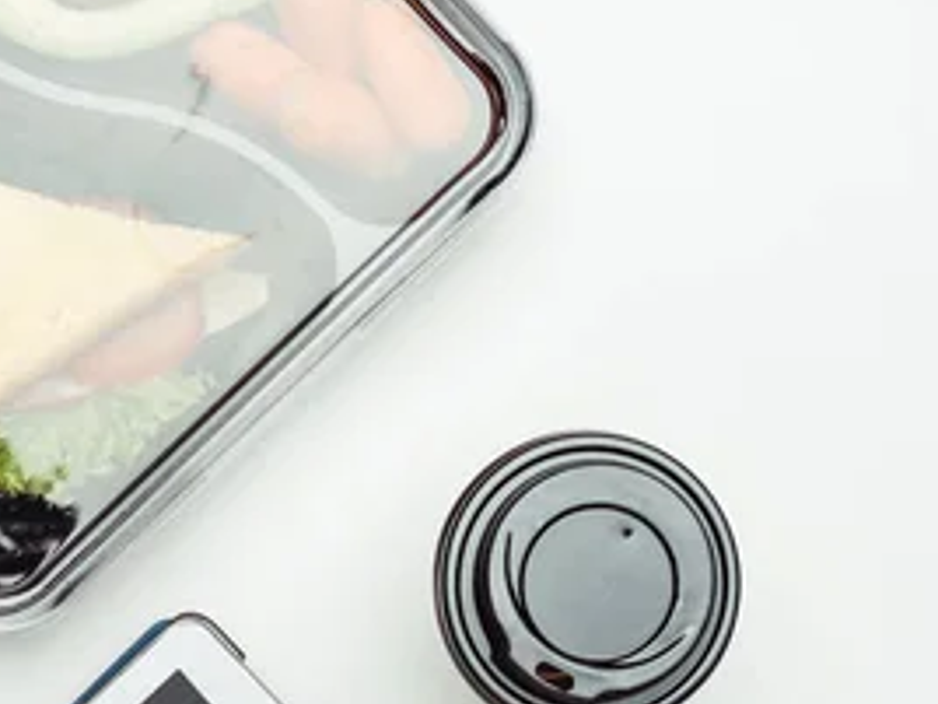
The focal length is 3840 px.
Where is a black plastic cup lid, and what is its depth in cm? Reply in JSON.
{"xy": [586, 583], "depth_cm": 112.4}
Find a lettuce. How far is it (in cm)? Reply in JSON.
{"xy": [75, 436], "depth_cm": 115.1}
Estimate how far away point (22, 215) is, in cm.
114.8
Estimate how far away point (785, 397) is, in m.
1.191
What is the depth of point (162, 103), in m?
1.161
